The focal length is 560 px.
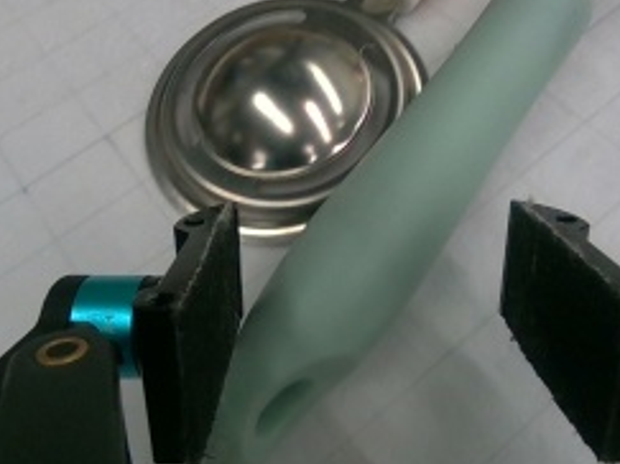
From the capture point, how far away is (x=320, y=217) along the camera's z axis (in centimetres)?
11.3

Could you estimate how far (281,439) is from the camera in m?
0.110

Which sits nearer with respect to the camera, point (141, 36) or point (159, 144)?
point (159, 144)

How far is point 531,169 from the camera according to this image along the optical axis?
0.132 meters

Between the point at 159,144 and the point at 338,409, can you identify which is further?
the point at 159,144

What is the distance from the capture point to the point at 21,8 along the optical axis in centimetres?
17.3

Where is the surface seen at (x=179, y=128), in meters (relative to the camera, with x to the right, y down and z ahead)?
(-0.033, -0.026, 0.140)

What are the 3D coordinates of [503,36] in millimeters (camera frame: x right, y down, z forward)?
(44, -44, 124)

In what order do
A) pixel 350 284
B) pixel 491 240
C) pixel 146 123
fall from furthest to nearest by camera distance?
1. pixel 146 123
2. pixel 491 240
3. pixel 350 284

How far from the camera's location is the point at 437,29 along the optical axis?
15.4 centimetres

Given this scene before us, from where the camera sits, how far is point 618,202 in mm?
126

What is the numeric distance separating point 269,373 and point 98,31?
0.396ft

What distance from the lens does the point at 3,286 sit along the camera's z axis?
0.428 ft

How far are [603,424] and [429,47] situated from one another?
4.44 inches

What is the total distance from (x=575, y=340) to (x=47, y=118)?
0.463 feet

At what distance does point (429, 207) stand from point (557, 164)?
4.3 centimetres

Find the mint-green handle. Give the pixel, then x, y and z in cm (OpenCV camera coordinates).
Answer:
(401, 210), at (1.8, -0.4, 10.8)

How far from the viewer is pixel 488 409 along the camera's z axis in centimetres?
10.9
